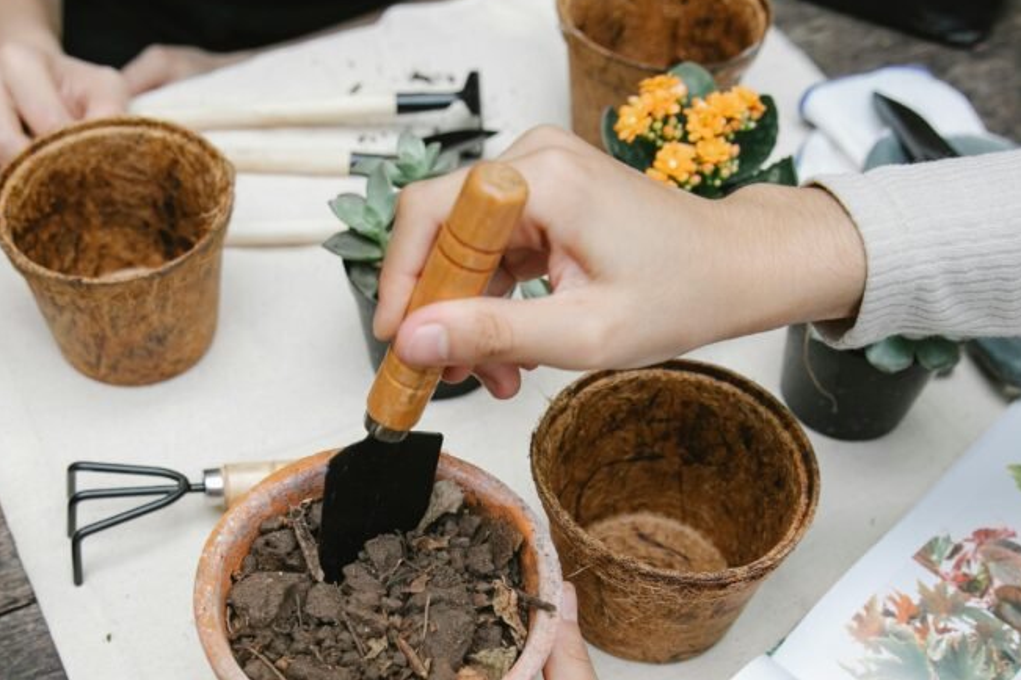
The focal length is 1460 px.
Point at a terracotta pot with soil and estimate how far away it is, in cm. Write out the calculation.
Position in the image: (380, 625)
Edges: (196, 625), (554, 625)
Apparent size = 554 - 196 = 358 px
Physical size: about 10.3 cm
Distance = focal length * physical size / apparent size = 1460 * 10.3 / 358 = 42.0 cm
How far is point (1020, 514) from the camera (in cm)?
50.9
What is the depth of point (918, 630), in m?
0.48
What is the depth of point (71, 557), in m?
0.50
